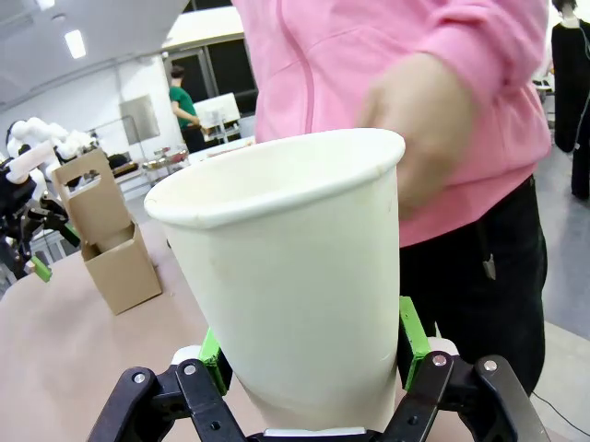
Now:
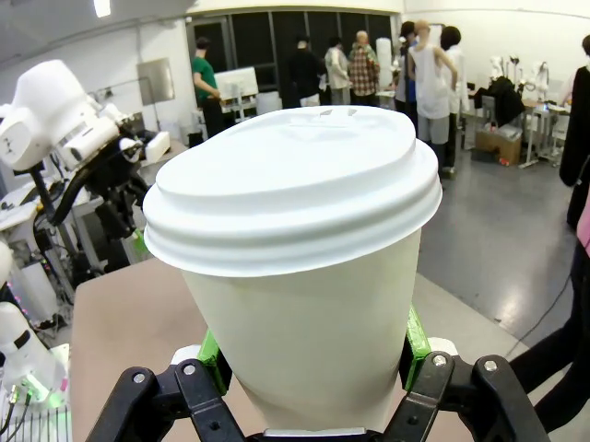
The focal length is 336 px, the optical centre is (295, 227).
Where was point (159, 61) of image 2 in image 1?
[141, 98]
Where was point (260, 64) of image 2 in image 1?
[242, 92]
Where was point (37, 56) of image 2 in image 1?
[21, 104]
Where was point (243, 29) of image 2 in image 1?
[220, 58]
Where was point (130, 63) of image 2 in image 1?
[112, 103]
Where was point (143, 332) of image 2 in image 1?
[44, 313]
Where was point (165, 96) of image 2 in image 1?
[150, 133]
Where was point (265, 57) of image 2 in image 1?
[246, 85]
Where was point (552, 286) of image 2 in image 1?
[570, 258]
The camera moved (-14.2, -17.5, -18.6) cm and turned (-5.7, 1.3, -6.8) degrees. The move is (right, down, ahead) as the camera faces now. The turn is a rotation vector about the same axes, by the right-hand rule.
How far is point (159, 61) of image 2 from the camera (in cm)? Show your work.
In image 1: (141, 98)
Lens distortion: too large to triangulate
Depth ≈ 518.6 cm
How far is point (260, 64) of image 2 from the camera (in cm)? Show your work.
In image 1: (242, 92)
Lens distortion: too large to triangulate
Depth ≈ 595.7 cm
